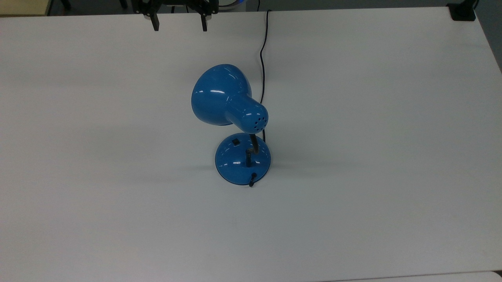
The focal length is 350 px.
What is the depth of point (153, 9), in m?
0.61
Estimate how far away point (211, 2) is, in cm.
61.0
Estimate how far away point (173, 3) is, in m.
0.61
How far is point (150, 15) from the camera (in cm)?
63.2
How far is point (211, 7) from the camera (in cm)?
61.8
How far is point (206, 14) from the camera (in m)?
0.63
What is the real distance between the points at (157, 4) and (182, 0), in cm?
4.6
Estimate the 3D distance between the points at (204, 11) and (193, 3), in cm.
2.9
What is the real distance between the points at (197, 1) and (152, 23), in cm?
10.1
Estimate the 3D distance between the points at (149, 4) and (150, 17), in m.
0.02
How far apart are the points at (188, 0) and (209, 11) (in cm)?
4.6
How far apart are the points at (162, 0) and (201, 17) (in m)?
0.08
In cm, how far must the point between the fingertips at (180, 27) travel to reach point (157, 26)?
4.3
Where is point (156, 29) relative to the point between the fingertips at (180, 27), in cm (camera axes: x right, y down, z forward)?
-4.4, 0.7, -0.9
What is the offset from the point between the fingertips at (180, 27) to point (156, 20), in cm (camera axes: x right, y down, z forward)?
-4.2, -0.8, -1.4
